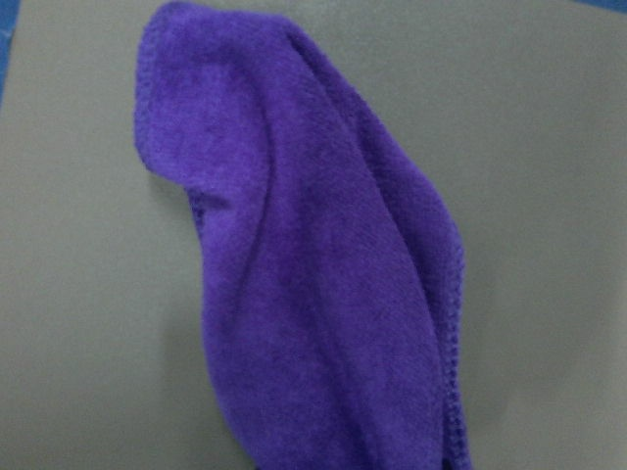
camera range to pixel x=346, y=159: 5 inches
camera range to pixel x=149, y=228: 6 inches
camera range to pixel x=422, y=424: 5 inches
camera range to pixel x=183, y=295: 6 inches
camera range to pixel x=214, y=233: 5 inches
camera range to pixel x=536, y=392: 6 inches
